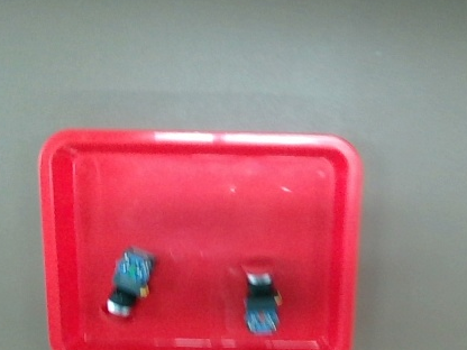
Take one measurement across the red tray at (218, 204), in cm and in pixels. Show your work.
Physical size ≈ 33.2 cm
Opposite edges: (45, 249), (355, 255)
Apparent size = √((355 − 45)² + (255 − 249)²) = 310 px
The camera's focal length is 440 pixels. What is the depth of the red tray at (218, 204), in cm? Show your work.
Depth = focal length × physical size / apparent size = 440 × 33.2 / 310 = 47.1 cm
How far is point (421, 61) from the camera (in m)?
0.46
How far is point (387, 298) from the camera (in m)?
0.50
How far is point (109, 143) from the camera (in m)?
0.44
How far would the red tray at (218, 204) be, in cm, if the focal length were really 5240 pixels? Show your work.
Depth = focal length × physical size / apparent size = 5240 × 33.2 / 310 = 561.2 cm
